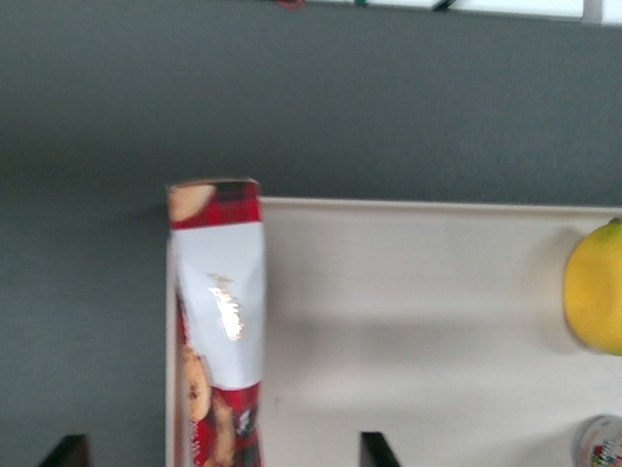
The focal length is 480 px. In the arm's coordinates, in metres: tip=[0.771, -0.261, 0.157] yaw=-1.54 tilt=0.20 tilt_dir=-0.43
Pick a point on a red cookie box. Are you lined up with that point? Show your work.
Red cookie box: pixel (221, 388)
Spot straight below the gripper: (218, 410)
Error right in the image ≈ 0.001 m
Error up in the image ≈ 0.009 m
Image right, in the arm's axes = (cos(yaw), sin(yaw)) = (cos(-1.54), sin(-1.54)) = (0.031, -1.000)
Image up, in the arm's axes = (-sin(yaw), cos(yaw)) = (1.000, 0.031)
Move = error right · image right + error up · image up = 0.001 · (0.031, -1.000) + 0.009 · (1.000, 0.031) = (0.009, -0.001) m
Target = tip + move = (0.771, -0.261) + (0.009, -0.001) = (0.780, -0.262) m
Distance to move = √(0.009² + (-0.001)²) = 0.009 m
Lined up (within 0.02 m)? 0.009 < 0.02, so yes
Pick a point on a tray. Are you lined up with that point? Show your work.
Tray: pixel (415, 376)
Spot straight below the gripper: (218, 410)
Error right in the image ≈ 0.136 m
Error up in the image ≈ -0.011 m, after correcting for the viewing angle (in raw pixels, the point is above the landing spot)
Image right, in the arm's axes = (cos(yaw), sin(yaw)) = (cos(-1.54), sin(-1.54)) = (0.031, -1.000)
Image up, in the arm's axes = (-sin(yaw), cos(yaw)) = (1.000, 0.031)
Move = error right · image right + error up · image up = 0.136 · (0.031, -1.000) + (-0.011) · (1.000, 0.031) = (-0.007, -0.136) m
Target = tip + move = (0.771, -0.261) + (-0.007, -0.136) = (0.764, -0.397) m
Distance to move = √((-0.007)² + (-0.136)²) = 0.136 m
Lined up (within 0.02 m)? 0.136 ≥ 0.02, so no
